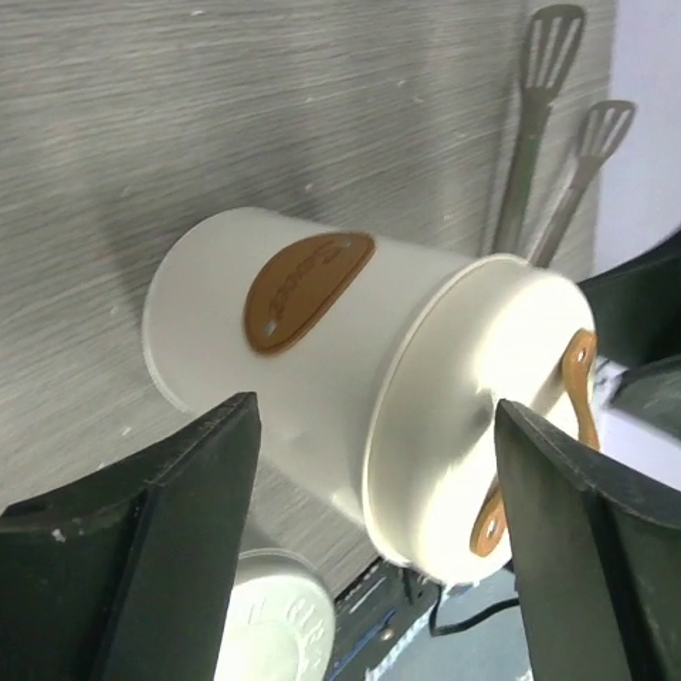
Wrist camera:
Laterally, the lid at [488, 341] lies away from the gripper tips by 3.1 centimetres right.
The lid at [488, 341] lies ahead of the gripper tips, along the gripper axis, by 1.5 centimetres.
